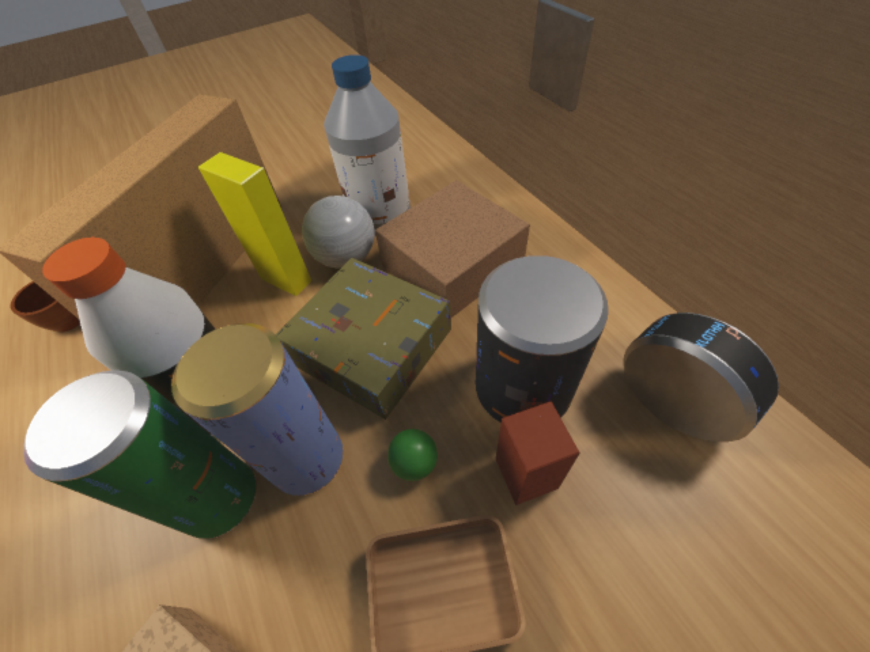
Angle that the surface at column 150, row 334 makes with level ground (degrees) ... 64
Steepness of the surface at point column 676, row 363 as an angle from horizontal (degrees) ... 90
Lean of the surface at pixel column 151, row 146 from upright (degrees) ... 90
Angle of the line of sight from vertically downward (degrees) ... 36
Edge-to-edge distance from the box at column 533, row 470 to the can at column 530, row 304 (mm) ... 9
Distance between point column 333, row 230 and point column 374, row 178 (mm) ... 66
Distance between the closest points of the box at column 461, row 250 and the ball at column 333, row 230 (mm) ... 7
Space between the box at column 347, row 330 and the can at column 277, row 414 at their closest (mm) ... 27
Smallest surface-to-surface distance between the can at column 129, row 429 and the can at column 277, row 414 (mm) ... 10
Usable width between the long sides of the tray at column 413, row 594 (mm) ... 60
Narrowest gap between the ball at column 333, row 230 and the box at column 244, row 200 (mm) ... 9
